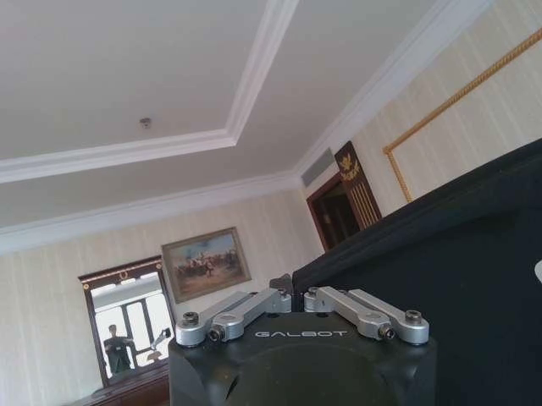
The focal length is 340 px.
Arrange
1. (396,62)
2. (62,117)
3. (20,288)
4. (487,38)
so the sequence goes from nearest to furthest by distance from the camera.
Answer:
(487,38) → (62,117) → (396,62) → (20,288)

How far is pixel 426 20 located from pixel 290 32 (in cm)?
92.7

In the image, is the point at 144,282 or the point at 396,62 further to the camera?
the point at 144,282

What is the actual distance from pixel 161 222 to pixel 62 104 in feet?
5.685

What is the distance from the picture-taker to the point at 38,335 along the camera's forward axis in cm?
286.3

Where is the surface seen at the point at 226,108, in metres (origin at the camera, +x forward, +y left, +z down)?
(2.562, 0.354, -0.761)

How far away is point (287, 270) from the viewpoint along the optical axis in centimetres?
376.7

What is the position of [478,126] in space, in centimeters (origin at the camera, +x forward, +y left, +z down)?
(195.8, -121.7, -48.0)

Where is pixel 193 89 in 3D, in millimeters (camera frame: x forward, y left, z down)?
(2207, 524, -786)

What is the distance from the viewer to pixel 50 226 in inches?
123.81

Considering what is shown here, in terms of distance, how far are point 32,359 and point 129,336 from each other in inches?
30.28

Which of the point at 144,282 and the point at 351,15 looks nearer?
the point at 351,15

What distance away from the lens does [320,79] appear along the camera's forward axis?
7.816ft

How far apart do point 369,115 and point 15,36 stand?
233.5cm

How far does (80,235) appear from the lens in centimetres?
320.8

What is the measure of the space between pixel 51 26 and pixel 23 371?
2752 millimetres

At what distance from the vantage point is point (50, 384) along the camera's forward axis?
2785 millimetres

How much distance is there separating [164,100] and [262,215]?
1946 mm

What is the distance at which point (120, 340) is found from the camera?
300.4 centimetres

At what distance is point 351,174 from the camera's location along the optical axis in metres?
3.119

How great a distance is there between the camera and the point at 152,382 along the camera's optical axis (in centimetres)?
259.5

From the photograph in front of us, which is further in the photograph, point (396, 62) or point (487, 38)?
point (396, 62)

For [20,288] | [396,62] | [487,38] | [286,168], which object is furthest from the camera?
[286,168]
